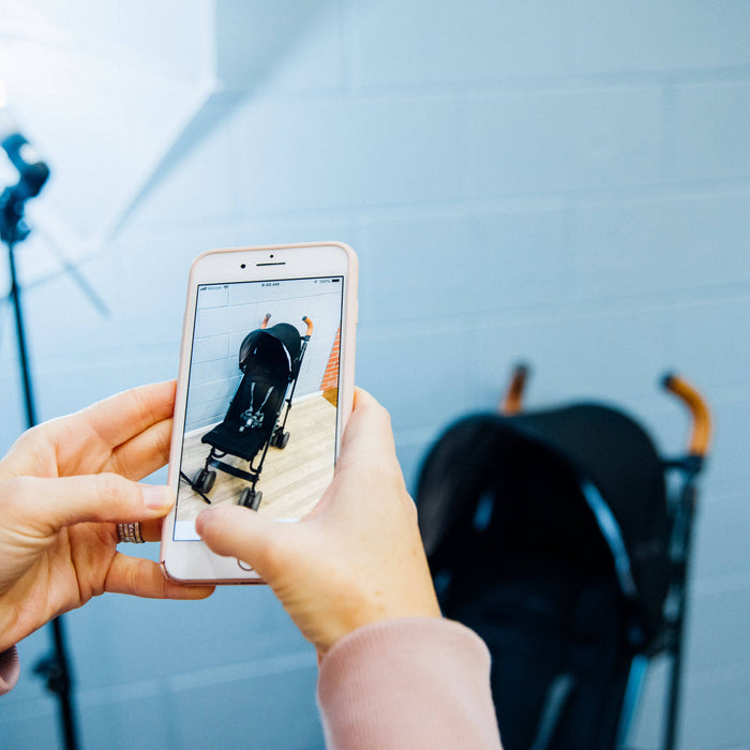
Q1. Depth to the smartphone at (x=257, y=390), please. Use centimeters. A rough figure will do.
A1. 46

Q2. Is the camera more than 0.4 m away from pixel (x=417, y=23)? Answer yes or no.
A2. yes

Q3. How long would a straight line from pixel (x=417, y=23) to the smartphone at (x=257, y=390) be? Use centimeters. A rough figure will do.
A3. 28

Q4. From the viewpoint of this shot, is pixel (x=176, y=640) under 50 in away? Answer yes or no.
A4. yes

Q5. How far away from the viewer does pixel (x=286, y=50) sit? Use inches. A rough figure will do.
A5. 23

